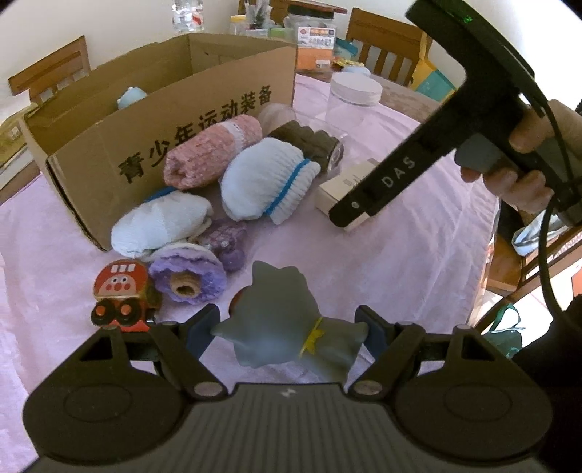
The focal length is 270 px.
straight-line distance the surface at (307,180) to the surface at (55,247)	25.5 centimeters
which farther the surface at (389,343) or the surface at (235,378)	the surface at (235,378)
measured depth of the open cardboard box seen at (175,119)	19.3 centimeters
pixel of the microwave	no microwave in this image
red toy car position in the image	(119,291)
